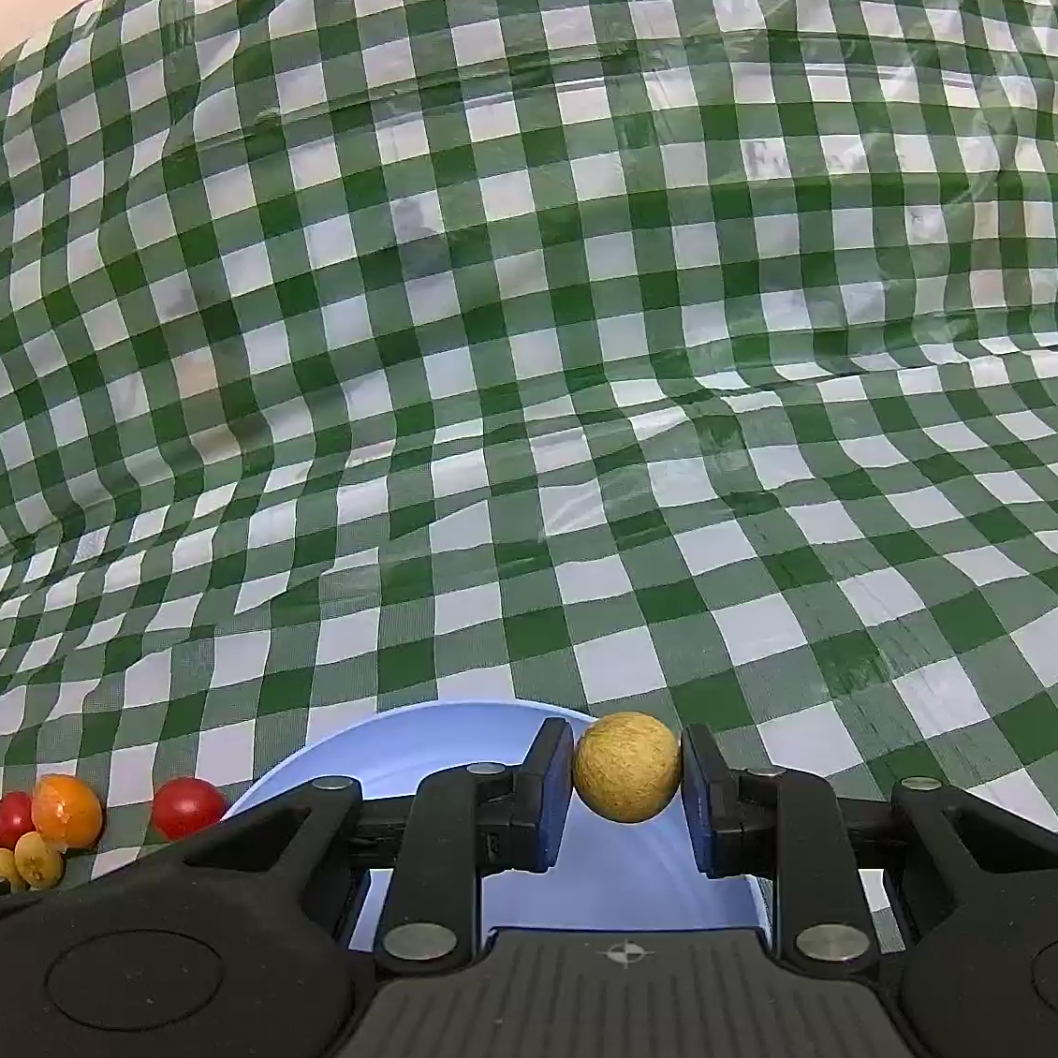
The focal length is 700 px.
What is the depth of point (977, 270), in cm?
46.8
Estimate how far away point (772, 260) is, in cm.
45.3
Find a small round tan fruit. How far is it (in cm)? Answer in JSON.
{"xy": [628, 766], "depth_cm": 12.4}
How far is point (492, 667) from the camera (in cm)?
29.3
